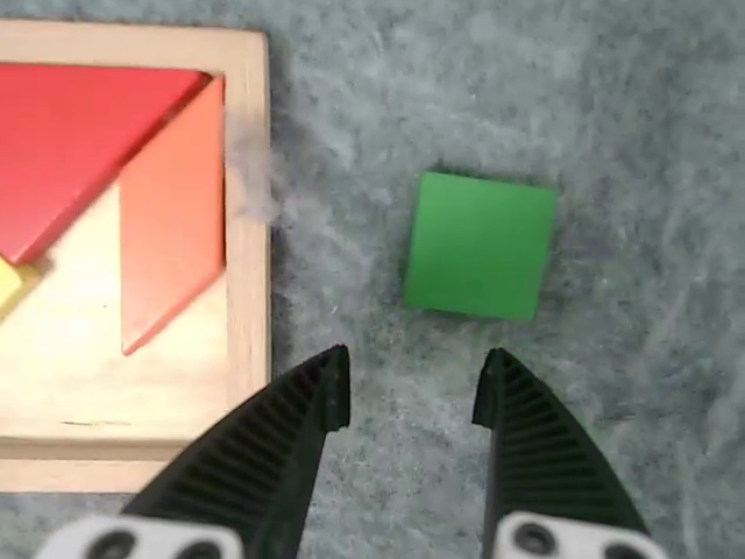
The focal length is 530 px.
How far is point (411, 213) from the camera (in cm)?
15.3
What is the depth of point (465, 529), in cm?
16.6
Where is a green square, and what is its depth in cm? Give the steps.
Location: (480, 245)
Edge pixels: (409, 237), (548, 257)
Size in pixels = sqrt((548 - 409)^2 + (257 - 237)^2) = 140 px
Real size ≈ 3.9 cm
Depth = focal length * real size / size in pixels = 530 * 3.9 / 140 = 14.8 cm
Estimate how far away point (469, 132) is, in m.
0.151
